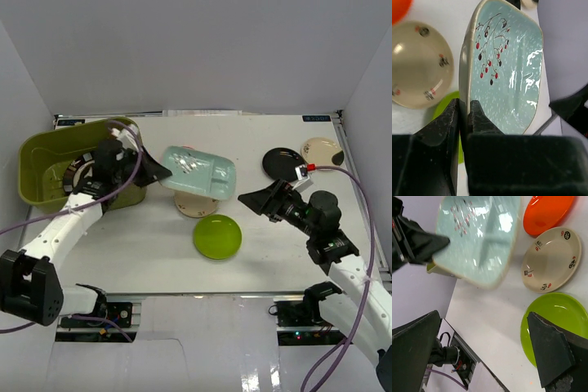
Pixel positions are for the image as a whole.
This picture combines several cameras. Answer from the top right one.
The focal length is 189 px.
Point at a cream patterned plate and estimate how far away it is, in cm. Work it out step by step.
Position in the image: (412, 64)
Opposite edges: (394, 26), (433, 104)
Span in pixels = √((433 − 394)² + (104 − 26)²) = 87 px
Real span ≈ 14.9 cm
Distance = focal length × real span / span in pixels = 189 × 14.9 / 87 = 32.4 cm
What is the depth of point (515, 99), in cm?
21.9
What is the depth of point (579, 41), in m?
0.678
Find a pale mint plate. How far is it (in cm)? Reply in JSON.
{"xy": [508, 71], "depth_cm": 20.4}
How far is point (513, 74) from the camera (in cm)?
21.4
